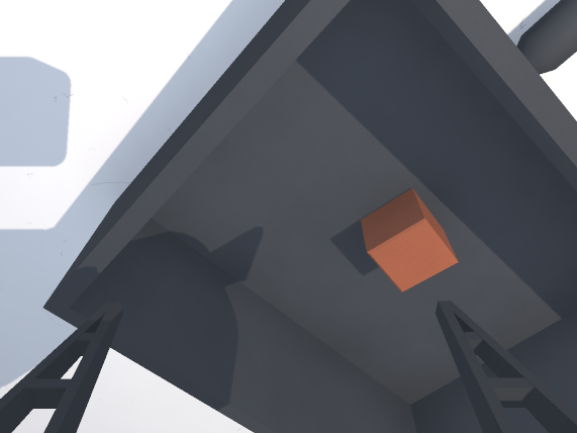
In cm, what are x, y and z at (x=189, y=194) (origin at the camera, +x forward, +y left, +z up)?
(26.1, 5.5, 1.2)

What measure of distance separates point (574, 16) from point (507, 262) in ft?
0.448

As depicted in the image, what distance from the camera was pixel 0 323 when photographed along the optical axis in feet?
1.052

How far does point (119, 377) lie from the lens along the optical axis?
0.346 meters

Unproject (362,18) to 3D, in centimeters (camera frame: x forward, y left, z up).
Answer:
(21.3, -3.3, 8.8)

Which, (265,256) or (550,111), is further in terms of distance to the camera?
(265,256)

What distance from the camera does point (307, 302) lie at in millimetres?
299

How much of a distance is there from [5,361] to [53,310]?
0.196m

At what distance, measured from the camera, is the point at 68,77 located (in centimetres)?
23.2

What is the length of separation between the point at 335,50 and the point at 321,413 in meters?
0.193

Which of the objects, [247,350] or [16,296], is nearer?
[247,350]

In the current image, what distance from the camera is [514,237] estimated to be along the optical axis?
27.0cm

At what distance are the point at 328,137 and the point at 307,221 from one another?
51 mm

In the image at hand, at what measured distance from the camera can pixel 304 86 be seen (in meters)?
0.229

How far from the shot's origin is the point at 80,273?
183 millimetres

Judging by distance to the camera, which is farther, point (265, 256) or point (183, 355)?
point (265, 256)

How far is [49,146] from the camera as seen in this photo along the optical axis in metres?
0.251
